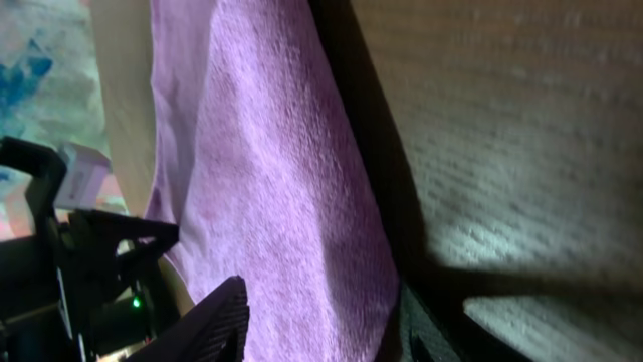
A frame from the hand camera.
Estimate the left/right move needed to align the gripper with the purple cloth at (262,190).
It's 26 mm to the left.
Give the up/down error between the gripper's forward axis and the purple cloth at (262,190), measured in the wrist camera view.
That's 4 mm up, gripper frame.
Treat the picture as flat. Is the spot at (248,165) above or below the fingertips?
The spot at (248,165) appears above the fingertips in the picture.
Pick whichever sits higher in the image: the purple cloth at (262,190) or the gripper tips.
The purple cloth at (262,190) is higher in the image.
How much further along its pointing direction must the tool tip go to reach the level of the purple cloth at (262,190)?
I'd say 64 mm.
